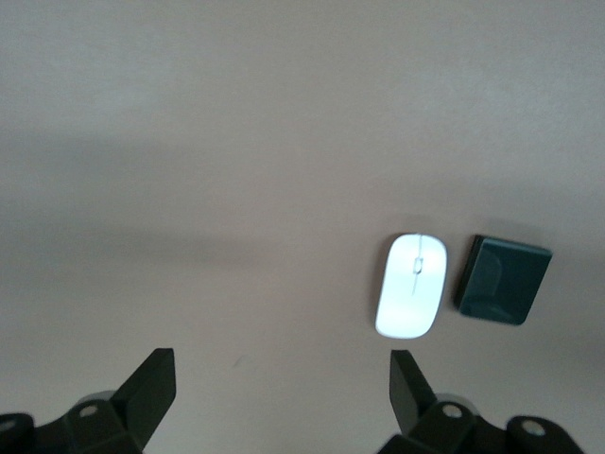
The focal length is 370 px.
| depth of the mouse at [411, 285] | 0.350 m |
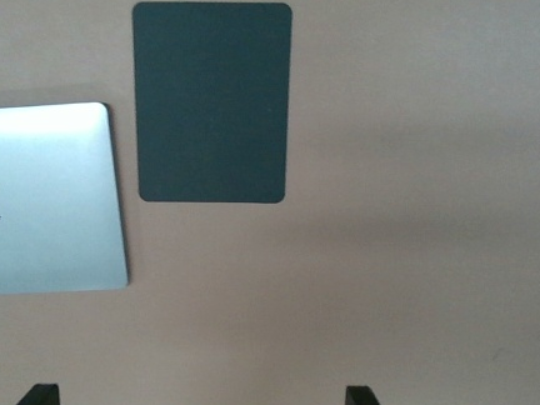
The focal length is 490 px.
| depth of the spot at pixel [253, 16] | 0.505 m |
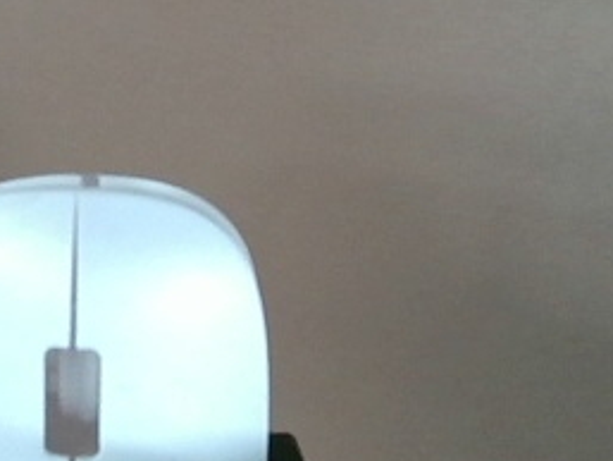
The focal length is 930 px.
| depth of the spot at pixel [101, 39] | 0.303 m |
